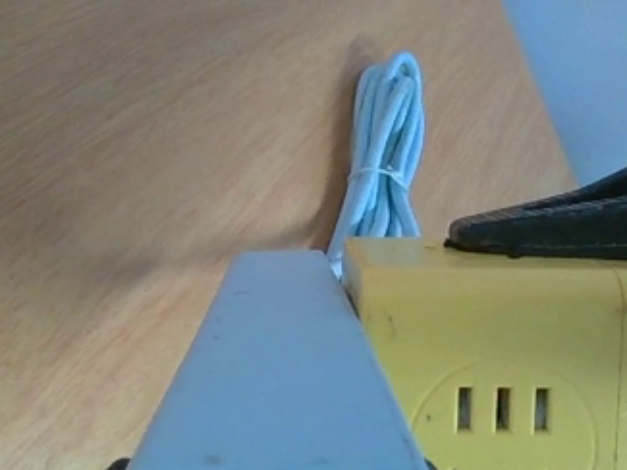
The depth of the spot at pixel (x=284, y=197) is 33.9 centimeters.
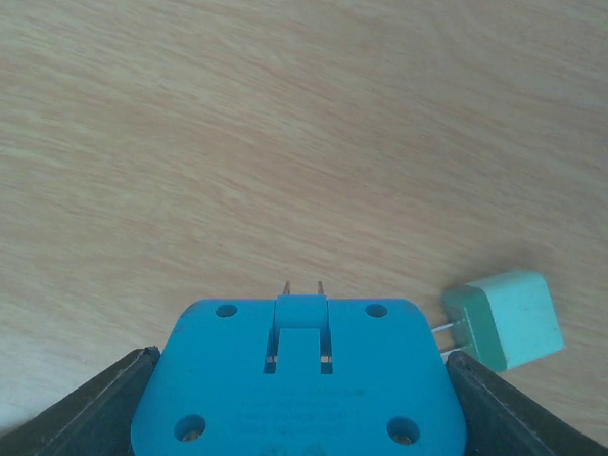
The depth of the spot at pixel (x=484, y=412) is 7.1 centimeters.
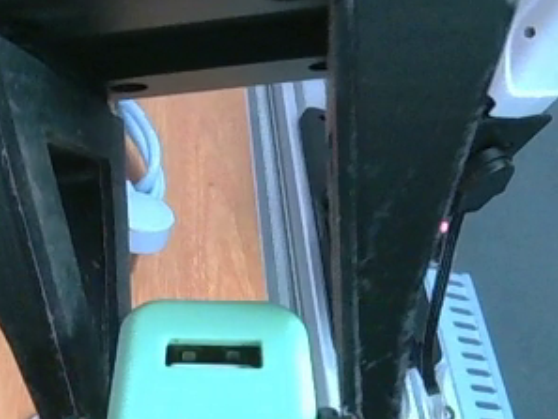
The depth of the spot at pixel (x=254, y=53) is 12.0 centimeters.
